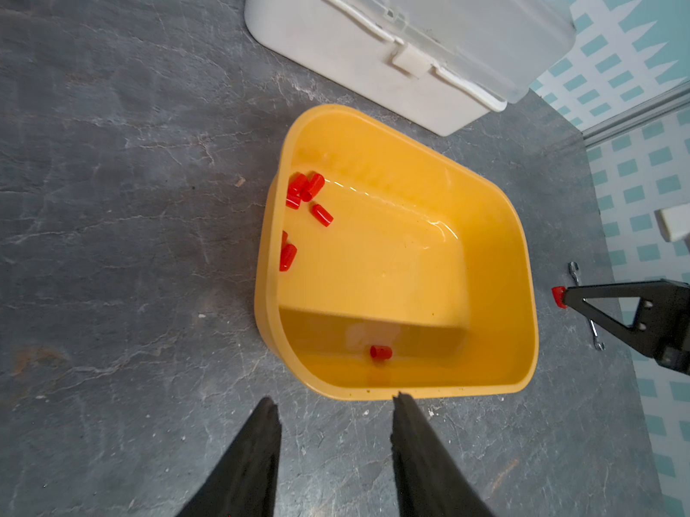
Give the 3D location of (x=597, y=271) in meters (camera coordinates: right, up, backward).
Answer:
(0.457, -0.022, -0.551)

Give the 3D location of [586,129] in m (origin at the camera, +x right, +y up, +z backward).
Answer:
(0.566, 0.286, -0.704)

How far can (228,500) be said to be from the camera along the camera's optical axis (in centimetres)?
5.9

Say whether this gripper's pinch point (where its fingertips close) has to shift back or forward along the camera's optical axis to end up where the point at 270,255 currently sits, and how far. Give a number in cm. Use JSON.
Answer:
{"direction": "forward", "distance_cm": 4.1}

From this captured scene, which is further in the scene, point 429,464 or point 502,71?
point 502,71

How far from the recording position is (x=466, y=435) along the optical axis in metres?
0.279

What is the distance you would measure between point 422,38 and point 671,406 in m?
0.745

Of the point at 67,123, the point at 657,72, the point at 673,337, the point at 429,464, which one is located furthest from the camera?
the point at 657,72

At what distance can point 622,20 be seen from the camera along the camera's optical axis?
1.549ft

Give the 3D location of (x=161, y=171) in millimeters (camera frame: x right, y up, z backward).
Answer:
(-116, 51, -175)

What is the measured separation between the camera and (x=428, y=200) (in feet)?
0.911

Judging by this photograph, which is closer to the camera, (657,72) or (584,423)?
(584,423)

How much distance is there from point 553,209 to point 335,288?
454 mm

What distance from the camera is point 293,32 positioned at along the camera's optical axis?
0.217 m

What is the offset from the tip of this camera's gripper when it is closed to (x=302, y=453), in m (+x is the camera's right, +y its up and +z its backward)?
(-0.024, -0.072, -0.096)

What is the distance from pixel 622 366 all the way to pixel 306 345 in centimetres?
60.3

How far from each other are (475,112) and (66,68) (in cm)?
33.2

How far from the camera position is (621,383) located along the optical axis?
0.504 metres

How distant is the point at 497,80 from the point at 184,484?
36.2 centimetres

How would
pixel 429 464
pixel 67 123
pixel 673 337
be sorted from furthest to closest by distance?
pixel 673 337 → pixel 67 123 → pixel 429 464

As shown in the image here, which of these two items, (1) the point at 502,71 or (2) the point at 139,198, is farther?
(1) the point at 502,71

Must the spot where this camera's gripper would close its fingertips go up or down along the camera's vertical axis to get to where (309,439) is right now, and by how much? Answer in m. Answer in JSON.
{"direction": "down", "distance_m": 0.066}

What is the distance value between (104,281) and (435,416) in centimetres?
26.5

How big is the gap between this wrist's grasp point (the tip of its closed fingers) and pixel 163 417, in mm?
115

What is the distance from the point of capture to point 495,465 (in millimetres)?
294

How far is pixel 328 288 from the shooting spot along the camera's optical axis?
0.223 meters

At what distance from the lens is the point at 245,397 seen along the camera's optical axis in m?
0.179
